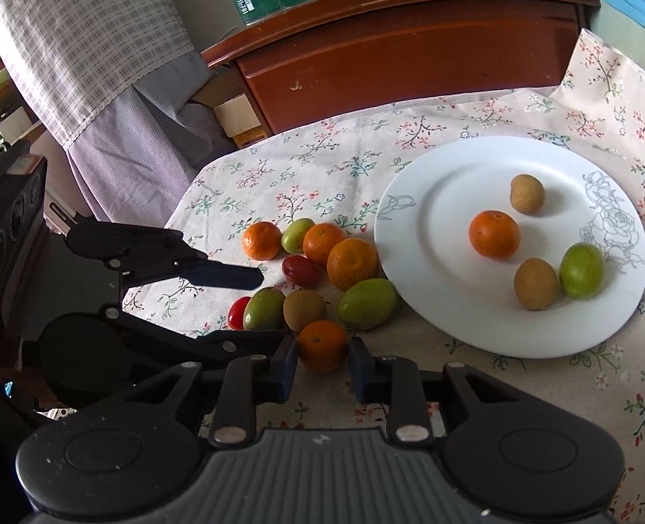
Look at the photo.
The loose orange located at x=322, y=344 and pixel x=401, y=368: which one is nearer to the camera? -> That would be pixel x=401, y=368.
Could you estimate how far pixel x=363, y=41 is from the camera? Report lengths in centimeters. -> The depth is 28.1 centimeters.
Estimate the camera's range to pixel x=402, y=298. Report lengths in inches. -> Roughly 6.6 inches from the viewpoint.
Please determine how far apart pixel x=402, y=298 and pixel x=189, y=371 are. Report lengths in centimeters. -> Around 12.1 centimeters, point to point.
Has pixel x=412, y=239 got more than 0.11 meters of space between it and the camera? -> yep
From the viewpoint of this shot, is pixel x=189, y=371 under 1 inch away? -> nope
